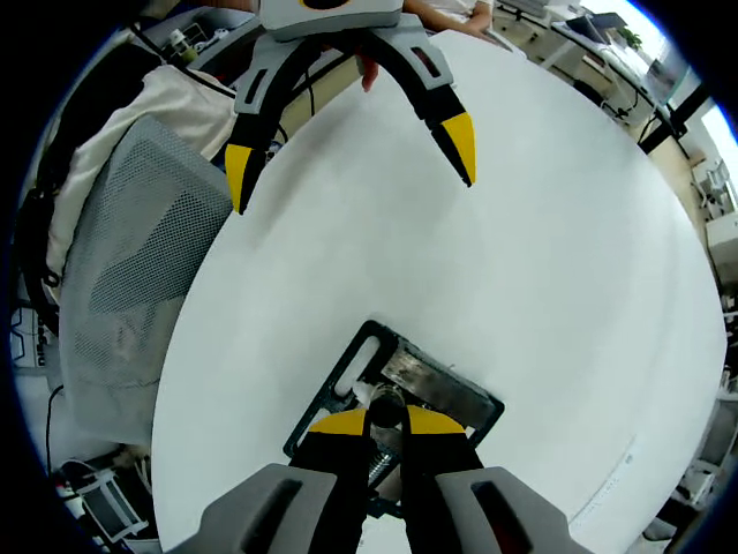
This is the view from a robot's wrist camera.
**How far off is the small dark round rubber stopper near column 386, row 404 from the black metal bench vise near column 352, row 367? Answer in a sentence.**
Going straight from the black metal bench vise near column 352, row 367 to the small dark round rubber stopper near column 386, row 404 covers 7.3 centimetres.

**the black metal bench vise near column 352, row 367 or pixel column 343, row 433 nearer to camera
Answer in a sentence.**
When the black metal bench vise near column 352, row 367 and pixel column 343, row 433 are compared by distance to the camera, the closer is pixel column 343, row 433.

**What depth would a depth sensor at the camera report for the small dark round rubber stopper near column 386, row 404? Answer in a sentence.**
The small dark round rubber stopper near column 386, row 404 has a depth from the camera of 11.9 centimetres.

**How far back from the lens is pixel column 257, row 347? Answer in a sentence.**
The estimated depth of pixel column 257, row 347 from the camera is 19.8 centimetres.

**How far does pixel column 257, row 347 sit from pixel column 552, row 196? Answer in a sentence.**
A straight line from pixel column 552, row 196 to pixel column 257, row 347 would be 32.2 centimetres long.

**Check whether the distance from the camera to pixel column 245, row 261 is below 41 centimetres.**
yes

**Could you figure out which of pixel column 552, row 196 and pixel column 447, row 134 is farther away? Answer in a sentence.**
Comparing pixel column 552, row 196 with pixel column 447, row 134, the object at greater depth is pixel column 552, row 196.

